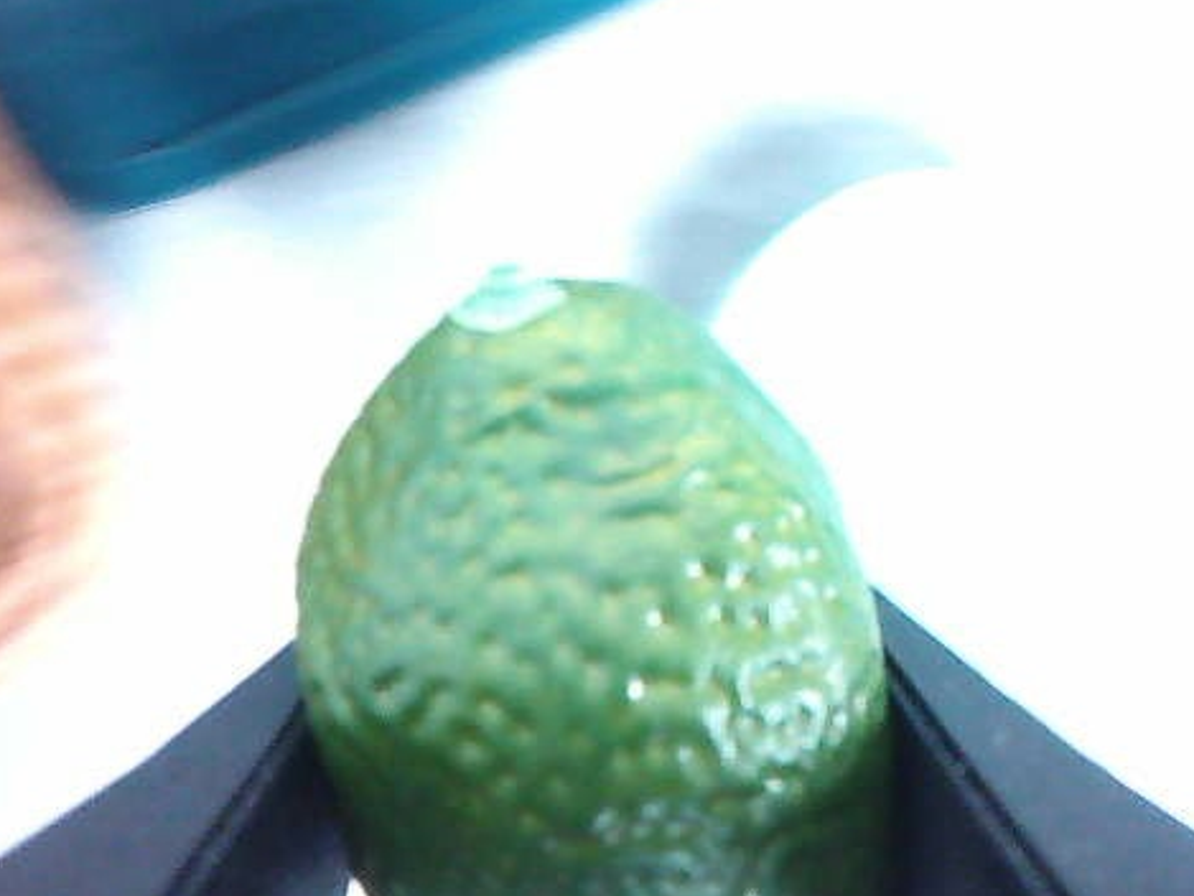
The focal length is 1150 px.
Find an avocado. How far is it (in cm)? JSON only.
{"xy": [591, 619], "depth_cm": 7.7}
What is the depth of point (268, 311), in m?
0.272
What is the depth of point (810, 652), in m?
0.082
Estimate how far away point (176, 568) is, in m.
0.267
